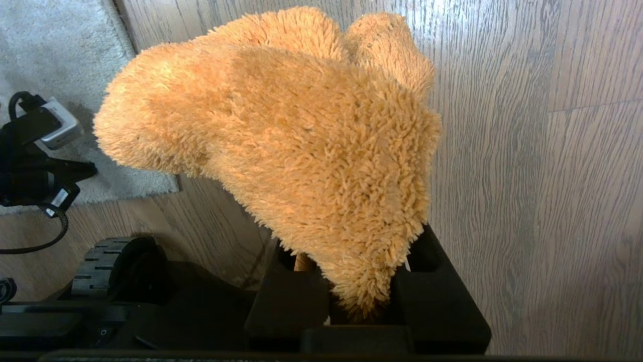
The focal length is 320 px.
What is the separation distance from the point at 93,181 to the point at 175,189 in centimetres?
11.6

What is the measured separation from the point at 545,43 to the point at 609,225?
31.8cm

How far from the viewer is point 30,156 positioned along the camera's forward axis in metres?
0.375

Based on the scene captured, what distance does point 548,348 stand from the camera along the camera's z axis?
60.0cm

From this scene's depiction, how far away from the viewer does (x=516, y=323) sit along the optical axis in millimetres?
584

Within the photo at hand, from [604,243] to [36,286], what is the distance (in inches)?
38.64

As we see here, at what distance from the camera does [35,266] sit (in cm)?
56.0

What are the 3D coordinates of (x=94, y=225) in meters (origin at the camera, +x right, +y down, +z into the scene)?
(-0.370, 0.081, 0.527)

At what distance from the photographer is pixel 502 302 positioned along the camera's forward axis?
568mm

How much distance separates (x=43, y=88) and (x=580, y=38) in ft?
2.322

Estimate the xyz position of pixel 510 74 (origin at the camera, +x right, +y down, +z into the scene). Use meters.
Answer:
(0.251, -0.135, 0.422)

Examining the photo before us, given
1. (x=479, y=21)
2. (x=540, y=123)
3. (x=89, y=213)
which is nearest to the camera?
(x=479, y=21)

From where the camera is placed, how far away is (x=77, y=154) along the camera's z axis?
0.459m

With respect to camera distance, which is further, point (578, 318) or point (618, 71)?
point (578, 318)

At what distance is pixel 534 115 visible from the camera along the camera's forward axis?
1.455 feet

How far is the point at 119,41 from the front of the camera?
406 mm

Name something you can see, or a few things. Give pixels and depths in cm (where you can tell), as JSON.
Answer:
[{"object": "fuzzy orange cloth", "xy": [301, 141]}, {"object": "floor", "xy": [527, 175], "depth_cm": 47.8}]

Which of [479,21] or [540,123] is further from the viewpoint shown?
[540,123]
